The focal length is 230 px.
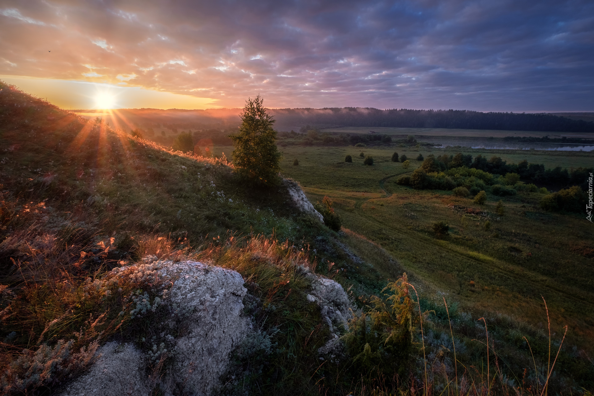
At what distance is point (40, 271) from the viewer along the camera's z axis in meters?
3.57

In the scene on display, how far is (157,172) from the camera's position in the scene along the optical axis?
14.4 meters

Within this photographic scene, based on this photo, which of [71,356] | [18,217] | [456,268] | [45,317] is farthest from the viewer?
[456,268]

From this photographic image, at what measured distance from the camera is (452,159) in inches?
3046

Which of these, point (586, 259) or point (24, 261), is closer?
point (24, 261)

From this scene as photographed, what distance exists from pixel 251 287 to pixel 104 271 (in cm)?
278

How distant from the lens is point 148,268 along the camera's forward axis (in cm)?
373

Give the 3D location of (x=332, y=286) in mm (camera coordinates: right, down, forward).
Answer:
(864, 2169, 5730)

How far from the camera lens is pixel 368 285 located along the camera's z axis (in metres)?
12.5

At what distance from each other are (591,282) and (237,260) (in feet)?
115

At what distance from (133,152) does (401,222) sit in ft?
105

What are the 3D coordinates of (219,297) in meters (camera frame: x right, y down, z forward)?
(-1.21, 1.55, 3.67)

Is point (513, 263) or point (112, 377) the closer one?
point (112, 377)

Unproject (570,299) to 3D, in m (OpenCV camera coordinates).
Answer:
(23.76, 8.85, 20.41)

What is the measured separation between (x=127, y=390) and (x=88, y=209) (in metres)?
8.30

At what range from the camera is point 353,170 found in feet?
222

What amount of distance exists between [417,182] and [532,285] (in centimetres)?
3702

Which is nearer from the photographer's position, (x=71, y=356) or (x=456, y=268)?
(x=71, y=356)

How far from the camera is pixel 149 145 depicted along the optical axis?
17.8 meters

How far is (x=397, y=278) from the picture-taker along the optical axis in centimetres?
1652

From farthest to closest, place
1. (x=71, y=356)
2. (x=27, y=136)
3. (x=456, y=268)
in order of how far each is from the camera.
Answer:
1. (x=456, y=268)
2. (x=27, y=136)
3. (x=71, y=356)

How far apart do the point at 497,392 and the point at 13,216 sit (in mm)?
10992

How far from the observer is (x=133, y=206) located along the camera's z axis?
1016cm
